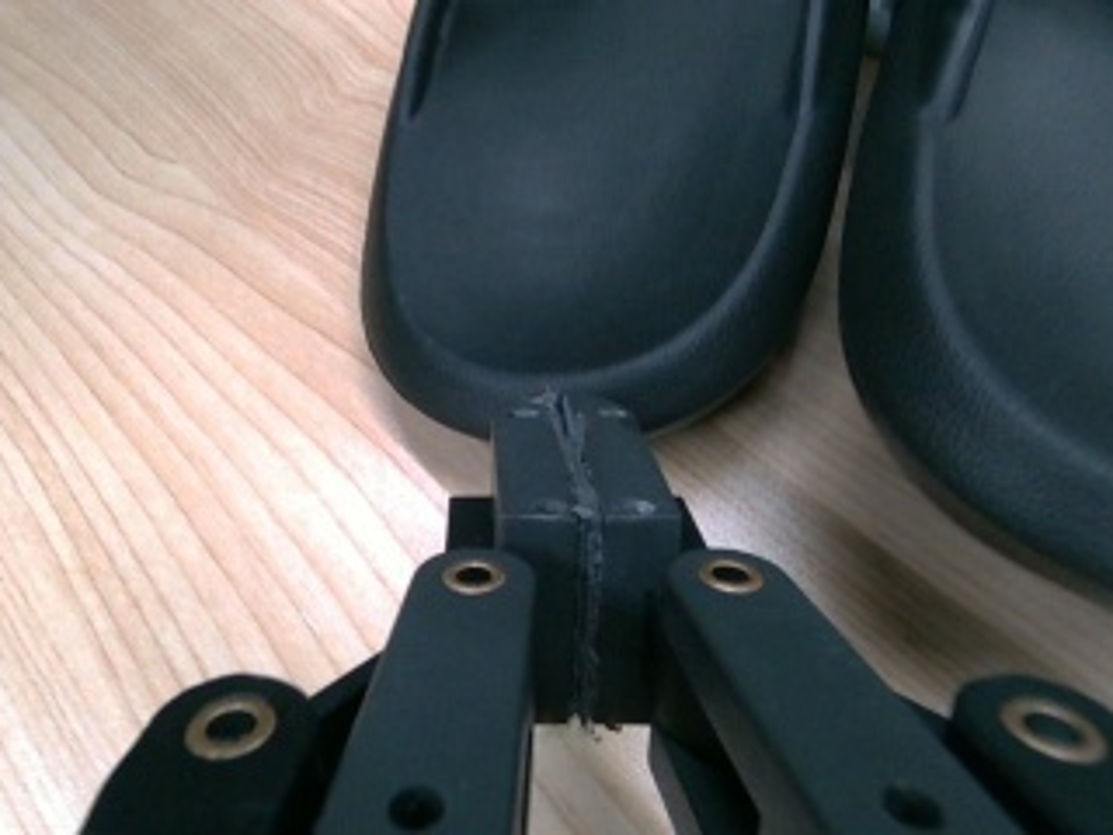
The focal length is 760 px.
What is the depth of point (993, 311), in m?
0.10
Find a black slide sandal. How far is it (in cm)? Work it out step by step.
Pixel: (596, 193)
Opposite edges: (370, 219), (826, 219)
Size in pixels = 826 − 370 = 456 px
Physical size ≈ 8.5 cm
Distance from the camera = focal length × physical size ÷ size in pixels = 760 × 8.5 ÷ 456 = 14.2 cm
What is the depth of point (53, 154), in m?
0.23
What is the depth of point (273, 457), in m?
0.16
